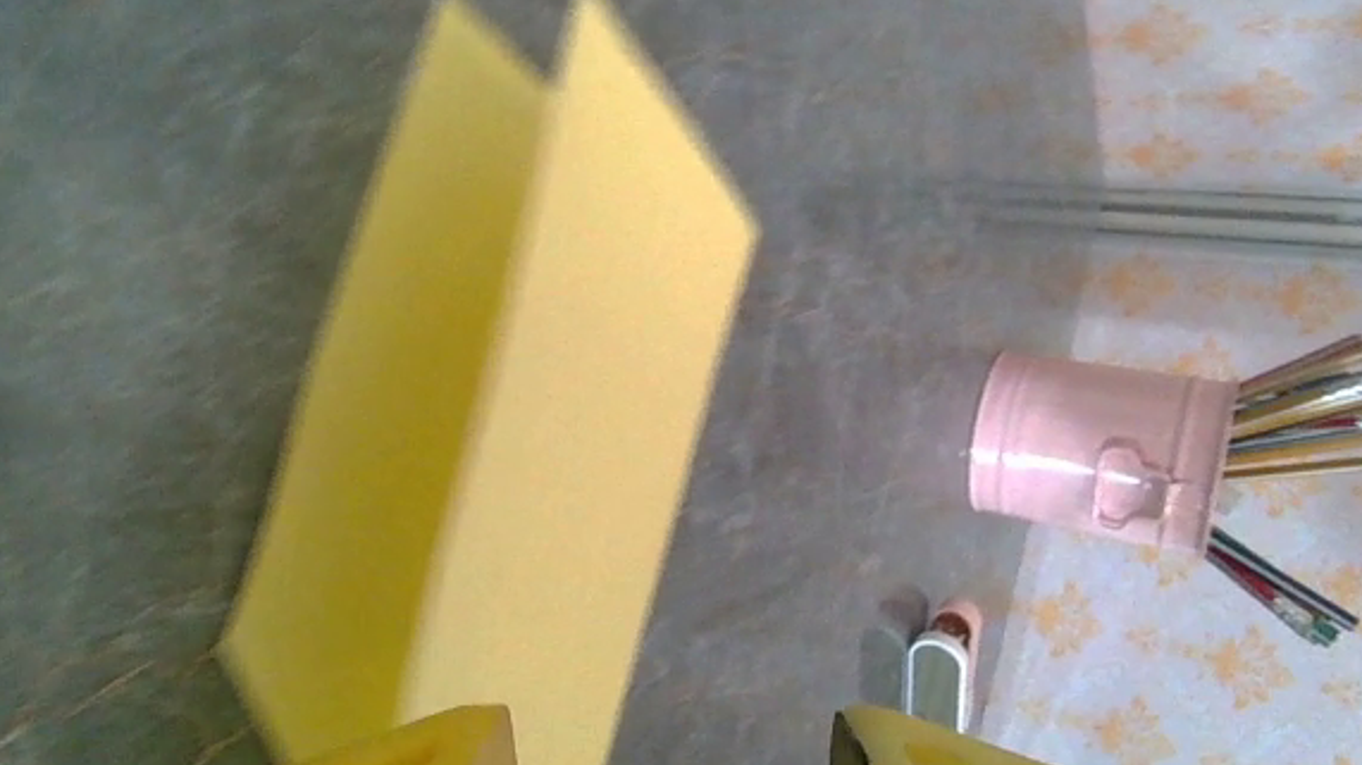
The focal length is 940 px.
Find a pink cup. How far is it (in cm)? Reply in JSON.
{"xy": [1088, 446], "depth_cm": 46.4}
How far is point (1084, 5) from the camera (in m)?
0.558
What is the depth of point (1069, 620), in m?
0.716
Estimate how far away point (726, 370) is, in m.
0.246
